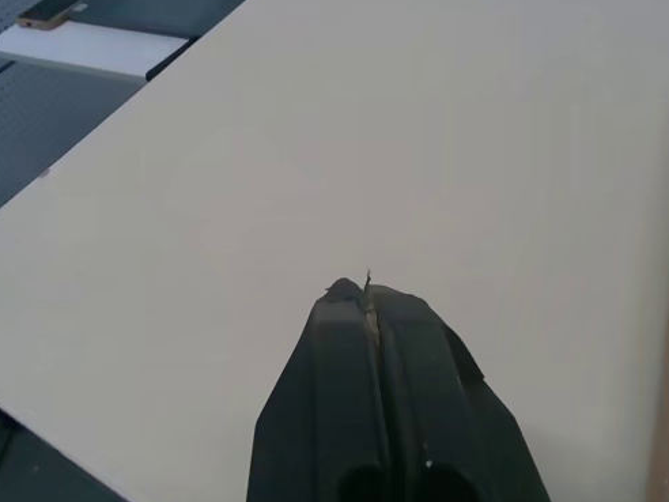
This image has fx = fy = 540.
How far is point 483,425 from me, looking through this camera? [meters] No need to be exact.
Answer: 0.07 meters.
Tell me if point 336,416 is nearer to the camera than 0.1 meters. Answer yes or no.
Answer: Yes.
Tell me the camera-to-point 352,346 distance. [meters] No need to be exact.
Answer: 0.07 meters.
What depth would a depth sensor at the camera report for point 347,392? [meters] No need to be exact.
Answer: 0.07 meters.
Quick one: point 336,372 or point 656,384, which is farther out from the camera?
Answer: Point 656,384.
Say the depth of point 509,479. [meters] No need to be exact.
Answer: 0.06 meters.
